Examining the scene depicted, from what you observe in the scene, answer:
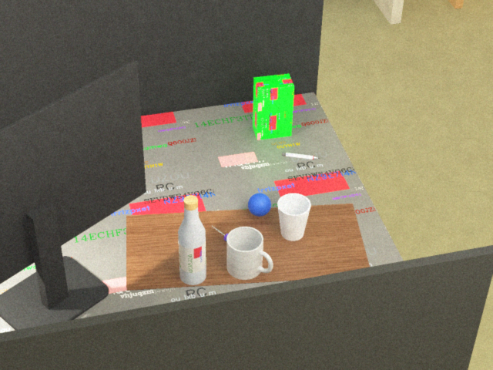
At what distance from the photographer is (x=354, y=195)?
7.955 feet

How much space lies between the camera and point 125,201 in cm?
217.3

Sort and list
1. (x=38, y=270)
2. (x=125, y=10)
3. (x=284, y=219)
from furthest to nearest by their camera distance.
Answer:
(x=125, y=10)
(x=284, y=219)
(x=38, y=270)

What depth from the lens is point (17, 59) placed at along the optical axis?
2.461 m

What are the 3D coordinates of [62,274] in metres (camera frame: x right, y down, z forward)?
(-0.397, 0.192, 2.083)

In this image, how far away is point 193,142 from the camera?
8.456ft

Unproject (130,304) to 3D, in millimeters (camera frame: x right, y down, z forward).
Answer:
(-257, 265, 2135)

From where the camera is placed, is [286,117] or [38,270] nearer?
[38,270]

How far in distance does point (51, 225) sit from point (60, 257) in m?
0.099

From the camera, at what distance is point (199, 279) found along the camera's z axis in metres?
2.174

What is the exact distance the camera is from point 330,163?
99.22 inches

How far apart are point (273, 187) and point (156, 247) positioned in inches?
14.05

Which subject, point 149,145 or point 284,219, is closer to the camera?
point 284,219

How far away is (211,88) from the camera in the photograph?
2.672 metres

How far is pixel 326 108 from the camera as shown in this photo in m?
4.145

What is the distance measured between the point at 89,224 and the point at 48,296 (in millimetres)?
178

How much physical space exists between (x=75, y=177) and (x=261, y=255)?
461mm
